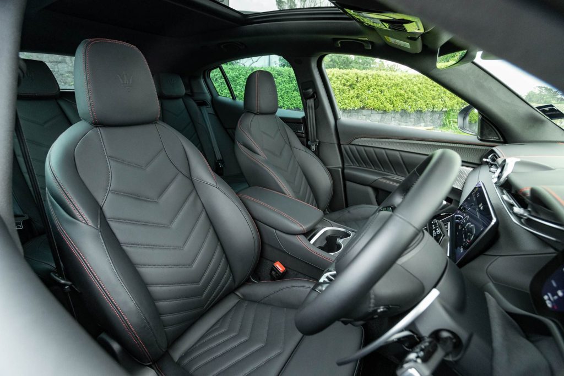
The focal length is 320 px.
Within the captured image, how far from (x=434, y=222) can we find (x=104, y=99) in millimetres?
1563

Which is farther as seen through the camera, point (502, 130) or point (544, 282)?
point (502, 130)

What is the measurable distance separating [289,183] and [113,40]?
1.36 m

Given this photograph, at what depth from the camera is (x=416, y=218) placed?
63cm

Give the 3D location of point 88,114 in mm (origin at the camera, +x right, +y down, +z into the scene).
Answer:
(-696, -263, 1158)

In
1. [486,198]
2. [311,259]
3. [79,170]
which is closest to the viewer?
[79,170]

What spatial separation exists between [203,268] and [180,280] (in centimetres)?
12

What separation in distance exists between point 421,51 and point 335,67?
859 mm

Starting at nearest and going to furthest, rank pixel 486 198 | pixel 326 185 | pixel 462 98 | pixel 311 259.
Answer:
1. pixel 486 198
2. pixel 311 259
3. pixel 462 98
4. pixel 326 185

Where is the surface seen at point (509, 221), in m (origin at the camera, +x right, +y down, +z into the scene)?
(0.81, 0.12, 1.14)

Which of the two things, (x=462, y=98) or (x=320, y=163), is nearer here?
(x=462, y=98)

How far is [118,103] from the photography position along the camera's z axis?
121 centimetres

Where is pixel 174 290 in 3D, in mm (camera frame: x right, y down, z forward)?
(-400, 383, 1197)

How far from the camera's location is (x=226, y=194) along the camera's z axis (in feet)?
4.71

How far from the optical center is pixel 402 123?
2.52 metres

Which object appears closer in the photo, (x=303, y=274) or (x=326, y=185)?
(x=303, y=274)

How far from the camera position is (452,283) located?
0.85 m

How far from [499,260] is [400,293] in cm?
57

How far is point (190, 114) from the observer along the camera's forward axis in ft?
11.6

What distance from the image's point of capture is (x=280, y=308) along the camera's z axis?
53.6 inches

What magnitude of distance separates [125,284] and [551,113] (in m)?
2.10

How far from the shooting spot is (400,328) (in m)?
0.76

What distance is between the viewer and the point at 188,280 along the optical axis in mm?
1252
